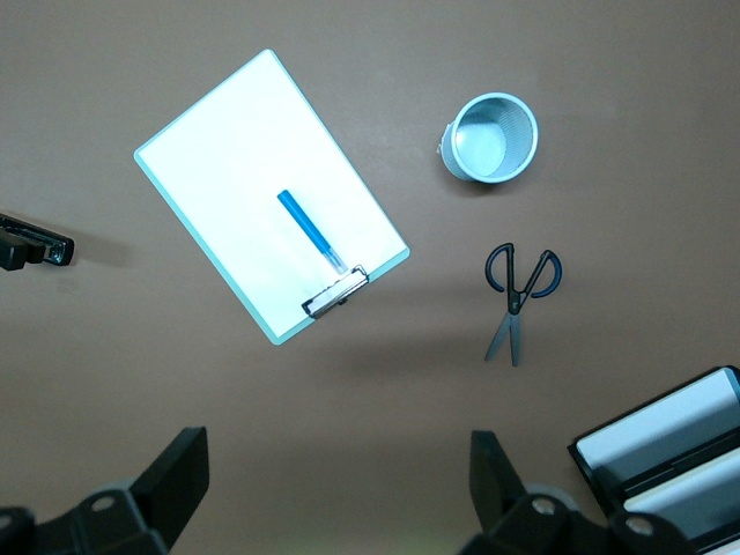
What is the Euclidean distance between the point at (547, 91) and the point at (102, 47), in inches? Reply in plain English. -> The Euclidean distance from the point at (547, 91) to the point at (102, 47) measures 21.7 inches.
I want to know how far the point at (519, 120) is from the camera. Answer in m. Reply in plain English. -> Relative to the camera, the point at (519, 120) sits at a depth of 0.482 metres.
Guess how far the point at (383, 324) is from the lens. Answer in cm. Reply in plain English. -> Relative to the camera, the point at (383, 324) sits at a depth of 59.5 centimetres.
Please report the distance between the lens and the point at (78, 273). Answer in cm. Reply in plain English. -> The point at (78, 273) is at a depth of 59.4 centimetres.
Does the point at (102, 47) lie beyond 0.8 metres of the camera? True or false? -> false
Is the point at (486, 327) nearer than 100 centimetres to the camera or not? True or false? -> true
